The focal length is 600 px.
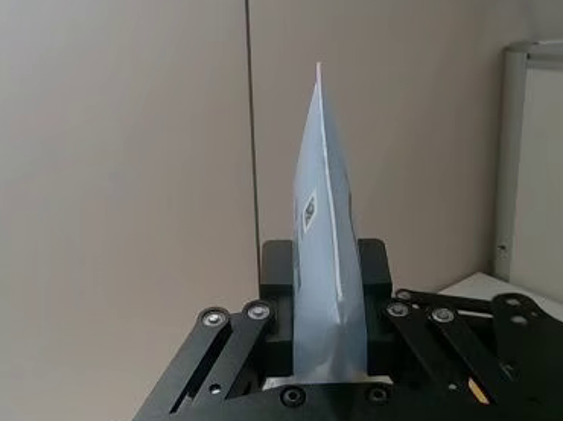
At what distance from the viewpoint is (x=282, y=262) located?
0.555 ft

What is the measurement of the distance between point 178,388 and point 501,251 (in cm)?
96.0

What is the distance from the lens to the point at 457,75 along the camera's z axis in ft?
2.75

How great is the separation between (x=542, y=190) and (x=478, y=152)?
4.46 inches

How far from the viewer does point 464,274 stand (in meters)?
1.03

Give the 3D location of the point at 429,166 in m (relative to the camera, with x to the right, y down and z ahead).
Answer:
(0.215, -0.064, 0.861)

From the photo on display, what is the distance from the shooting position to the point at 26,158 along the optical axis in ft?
1.59

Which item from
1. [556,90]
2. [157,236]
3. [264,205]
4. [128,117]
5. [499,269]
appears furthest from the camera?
[499,269]

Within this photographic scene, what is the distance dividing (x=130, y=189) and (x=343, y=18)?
1.008 ft

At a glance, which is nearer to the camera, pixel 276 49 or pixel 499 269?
pixel 276 49

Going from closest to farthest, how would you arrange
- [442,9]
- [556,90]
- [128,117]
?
[128,117]
[442,9]
[556,90]

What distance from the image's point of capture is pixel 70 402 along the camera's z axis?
0.58 m

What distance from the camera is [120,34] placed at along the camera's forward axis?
0.51m

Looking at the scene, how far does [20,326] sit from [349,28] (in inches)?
18.04

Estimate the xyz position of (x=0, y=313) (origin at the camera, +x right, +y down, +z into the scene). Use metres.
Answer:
(-0.233, 0.086, 0.505)

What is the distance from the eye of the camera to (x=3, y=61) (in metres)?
0.45

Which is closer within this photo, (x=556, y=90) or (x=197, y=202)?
(x=197, y=202)

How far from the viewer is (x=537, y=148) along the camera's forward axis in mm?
901

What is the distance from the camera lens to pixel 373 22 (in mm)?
700

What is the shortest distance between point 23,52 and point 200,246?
0.26 meters

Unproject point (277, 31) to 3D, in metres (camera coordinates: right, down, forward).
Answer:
(-0.004, -0.186, 0.614)

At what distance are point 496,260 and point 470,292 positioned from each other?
98mm
